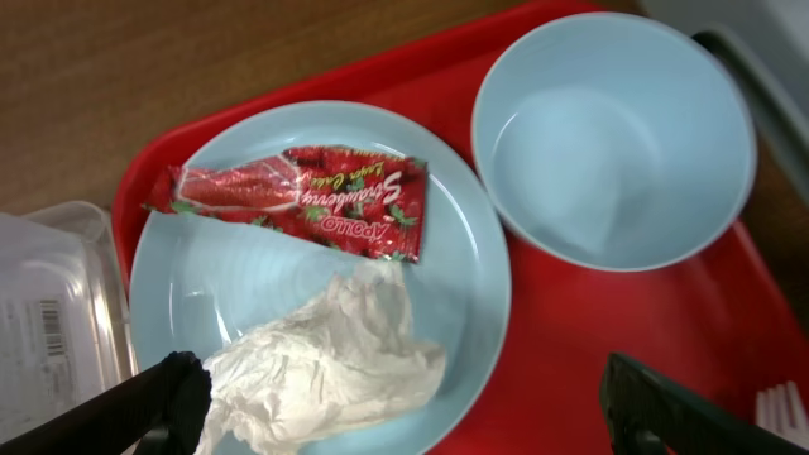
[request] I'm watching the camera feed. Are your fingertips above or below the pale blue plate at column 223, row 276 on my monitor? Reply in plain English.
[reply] In the picture, the fingertips are below the pale blue plate at column 223, row 276.
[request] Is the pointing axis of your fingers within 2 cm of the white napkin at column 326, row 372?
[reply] No
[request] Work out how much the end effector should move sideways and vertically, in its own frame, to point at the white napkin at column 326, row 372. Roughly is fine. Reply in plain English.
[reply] The sideways and vertical offset from the gripper's axis to the white napkin at column 326, row 372 is 3 cm to the left and 4 cm down.
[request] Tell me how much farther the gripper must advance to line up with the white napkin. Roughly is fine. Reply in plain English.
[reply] The gripper's remaining advance to be level with the white napkin is 4 cm.
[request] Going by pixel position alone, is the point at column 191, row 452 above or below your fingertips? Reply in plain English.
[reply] In the picture, the point at column 191, row 452 is below the fingertips.
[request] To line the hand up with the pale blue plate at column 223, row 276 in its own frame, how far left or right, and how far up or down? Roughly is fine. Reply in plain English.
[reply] The alignment correction needed for the pale blue plate at column 223, row 276 in the gripper's frame is 10 cm to the left and 5 cm down.
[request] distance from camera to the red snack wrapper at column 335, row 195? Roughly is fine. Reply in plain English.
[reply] Relative to the camera, the red snack wrapper sits at a depth of 21 cm.
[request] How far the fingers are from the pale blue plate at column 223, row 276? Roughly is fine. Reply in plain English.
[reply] The separation between the fingertips and the pale blue plate at column 223, row 276 measures 15 cm.
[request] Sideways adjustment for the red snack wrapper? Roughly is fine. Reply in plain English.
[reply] Measured sideways from the fingers, the position of the red snack wrapper is 4 cm to the left.
